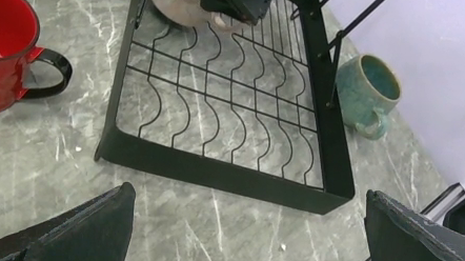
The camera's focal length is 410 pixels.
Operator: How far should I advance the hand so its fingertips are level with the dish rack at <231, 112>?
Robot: 0.292 meters
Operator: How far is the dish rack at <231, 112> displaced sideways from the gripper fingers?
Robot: 0.040 meters to the left
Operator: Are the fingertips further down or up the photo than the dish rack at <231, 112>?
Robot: down
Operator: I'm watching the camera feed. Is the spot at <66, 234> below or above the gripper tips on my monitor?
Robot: below
